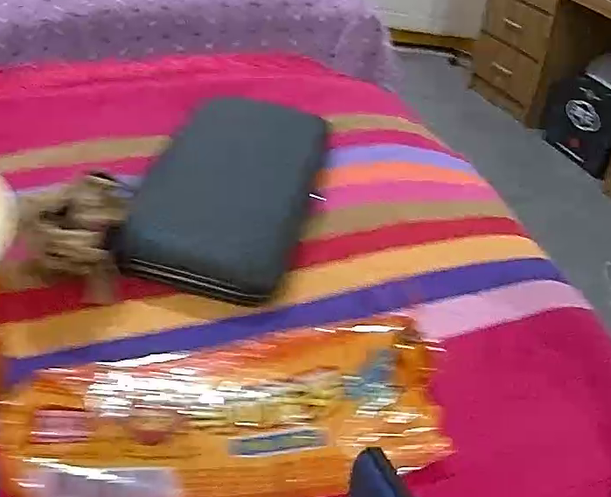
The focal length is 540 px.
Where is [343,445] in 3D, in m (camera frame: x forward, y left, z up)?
(0.162, -0.014, -0.061)

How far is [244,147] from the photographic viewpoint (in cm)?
27.5

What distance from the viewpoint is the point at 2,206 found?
0.18 metres

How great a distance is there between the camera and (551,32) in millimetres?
1774

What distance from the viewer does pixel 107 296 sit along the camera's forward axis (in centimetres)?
19.6

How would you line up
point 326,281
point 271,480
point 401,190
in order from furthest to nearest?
point 401,190
point 326,281
point 271,480

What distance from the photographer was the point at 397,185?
0.30 meters

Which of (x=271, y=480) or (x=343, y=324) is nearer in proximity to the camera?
(x=271, y=480)

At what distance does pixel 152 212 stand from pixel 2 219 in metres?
0.06

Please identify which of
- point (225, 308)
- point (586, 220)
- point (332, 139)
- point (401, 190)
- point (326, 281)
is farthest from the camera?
point (586, 220)

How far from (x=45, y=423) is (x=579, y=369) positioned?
214 mm

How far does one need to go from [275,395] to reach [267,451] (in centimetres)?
2.3

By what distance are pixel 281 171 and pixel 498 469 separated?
0.17 metres

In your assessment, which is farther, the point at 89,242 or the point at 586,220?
the point at 586,220

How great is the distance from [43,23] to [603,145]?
177.2 centimetres

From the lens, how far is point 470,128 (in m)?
1.85

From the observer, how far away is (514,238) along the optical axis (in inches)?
11.09

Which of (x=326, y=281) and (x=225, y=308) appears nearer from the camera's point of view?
(x=225, y=308)

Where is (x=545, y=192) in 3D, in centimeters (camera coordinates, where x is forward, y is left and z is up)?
(155.4, -74.8, 18.5)

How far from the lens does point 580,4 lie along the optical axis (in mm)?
1612

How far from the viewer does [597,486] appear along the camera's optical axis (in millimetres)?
168

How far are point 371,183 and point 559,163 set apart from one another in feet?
5.78

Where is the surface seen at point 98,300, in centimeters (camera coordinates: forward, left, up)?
(19.5, 7.9, -1.9)
